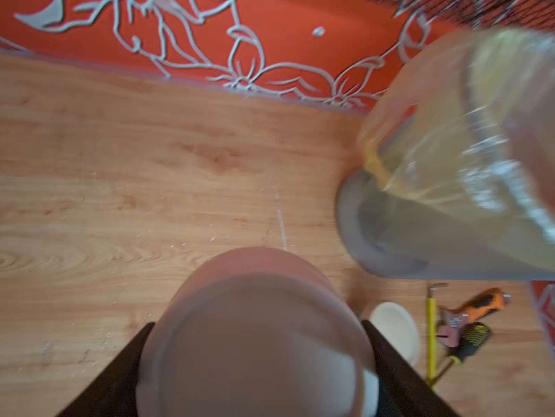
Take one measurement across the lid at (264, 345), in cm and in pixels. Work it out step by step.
Physical size ≈ 7.1 cm
Edges: (146, 345), (369, 345)
Size in pixels = 369 - 146 = 223 px
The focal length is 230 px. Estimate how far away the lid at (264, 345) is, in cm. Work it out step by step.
Depth = focal length * physical size / size in pixels = 230 * 7.1 / 223 = 7.3 cm
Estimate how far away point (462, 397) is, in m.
0.399
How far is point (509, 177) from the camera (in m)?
0.181
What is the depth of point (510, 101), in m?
0.311
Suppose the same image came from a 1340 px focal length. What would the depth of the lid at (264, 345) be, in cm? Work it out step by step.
Depth = focal length * physical size / size in pixels = 1340 * 7.1 / 223 = 42.7 cm
